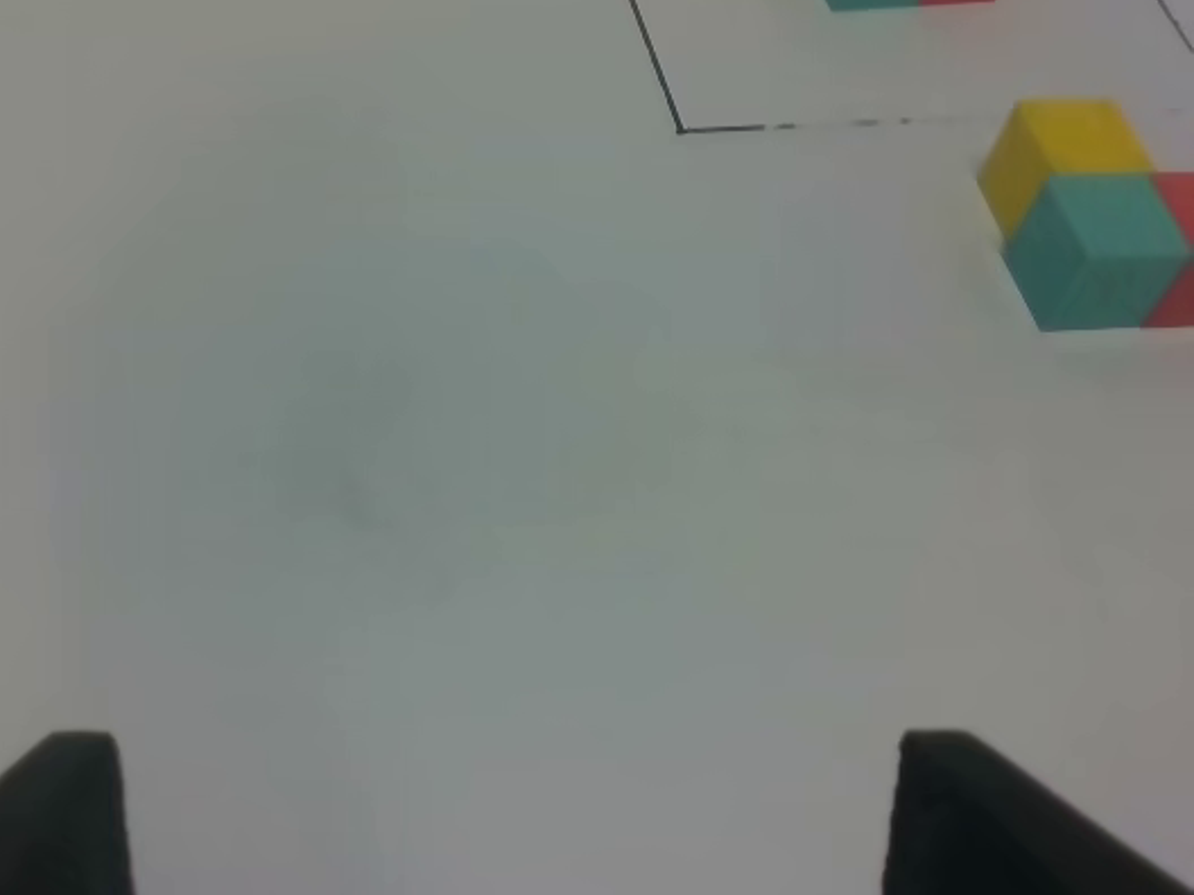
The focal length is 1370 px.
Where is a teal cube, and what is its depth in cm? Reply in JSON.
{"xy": [1095, 254], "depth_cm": 45.8}
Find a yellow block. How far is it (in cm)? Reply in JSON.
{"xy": [1050, 138], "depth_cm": 48.9}
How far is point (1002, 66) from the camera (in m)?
0.573
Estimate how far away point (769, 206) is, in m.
0.509
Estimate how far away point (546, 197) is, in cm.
50.1
